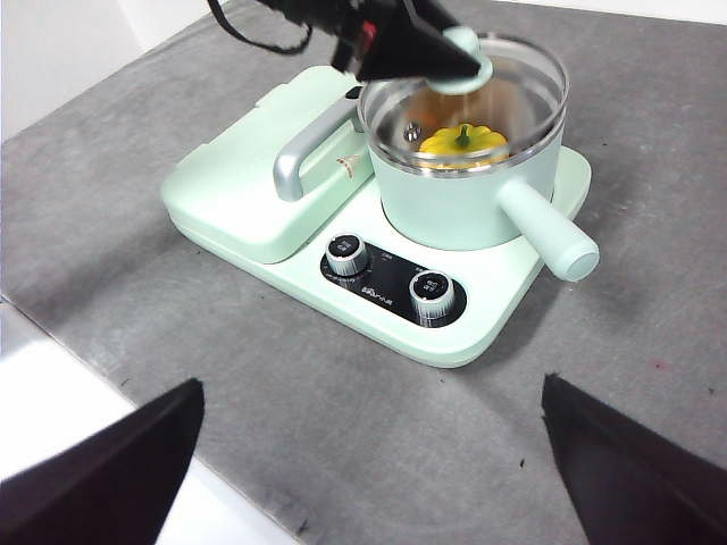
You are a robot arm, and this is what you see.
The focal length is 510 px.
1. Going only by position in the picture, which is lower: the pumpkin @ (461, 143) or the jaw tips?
The jaw tips
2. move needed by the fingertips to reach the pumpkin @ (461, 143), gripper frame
Right by 74 mm; up by 17 mm; forward by 332 mm
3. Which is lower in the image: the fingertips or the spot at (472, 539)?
The spot at (472, 539)
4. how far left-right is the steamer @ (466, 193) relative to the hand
Right by 69 mm
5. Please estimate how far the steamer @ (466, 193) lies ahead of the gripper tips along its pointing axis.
267 mm
